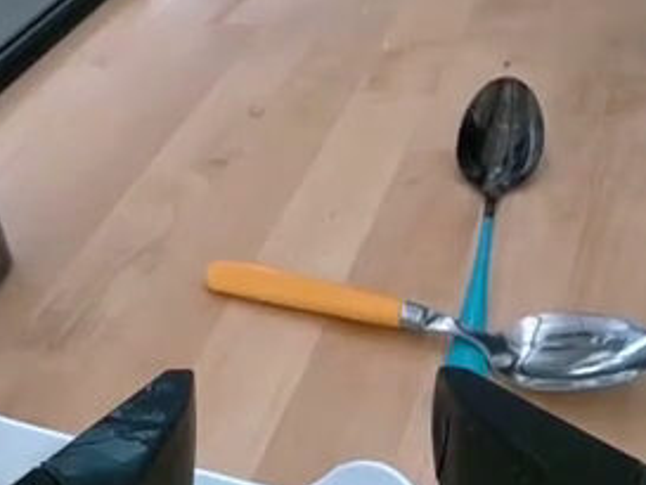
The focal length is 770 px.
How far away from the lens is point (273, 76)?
50.4 centimetres

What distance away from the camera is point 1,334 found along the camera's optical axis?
0.347 meters

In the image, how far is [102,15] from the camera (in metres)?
0.610

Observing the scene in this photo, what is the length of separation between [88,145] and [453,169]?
22.1 centimetres

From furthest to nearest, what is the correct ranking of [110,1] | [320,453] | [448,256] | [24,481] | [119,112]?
[110,1] → [119,112] → [448,256] → [320,453] → [24,481]

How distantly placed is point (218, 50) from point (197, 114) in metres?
0.082

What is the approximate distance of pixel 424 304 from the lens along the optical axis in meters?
0.336

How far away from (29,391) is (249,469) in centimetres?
10.9

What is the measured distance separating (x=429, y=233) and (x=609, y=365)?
11.4cm

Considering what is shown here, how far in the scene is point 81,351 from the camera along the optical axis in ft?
1.094

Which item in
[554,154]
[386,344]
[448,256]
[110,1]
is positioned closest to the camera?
[386,344]

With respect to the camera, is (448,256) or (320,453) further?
(448,256)

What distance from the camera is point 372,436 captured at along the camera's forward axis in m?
0.287

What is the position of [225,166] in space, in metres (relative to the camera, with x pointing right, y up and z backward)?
(-0.056, 0.042, -0.432)

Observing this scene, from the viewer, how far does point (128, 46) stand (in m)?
0.563

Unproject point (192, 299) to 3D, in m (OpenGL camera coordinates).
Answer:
(-0.061, -0.027, -0.353)

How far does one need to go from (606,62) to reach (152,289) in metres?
0.297

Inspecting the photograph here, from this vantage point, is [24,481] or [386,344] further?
[386,344]

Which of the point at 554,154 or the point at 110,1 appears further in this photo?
the point at 110,1

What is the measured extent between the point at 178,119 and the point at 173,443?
1.354ft

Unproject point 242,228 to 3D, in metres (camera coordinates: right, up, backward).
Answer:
(-0.042, 0.007, -0.390)

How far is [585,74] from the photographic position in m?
0.463

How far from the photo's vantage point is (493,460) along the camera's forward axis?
0.086 meters
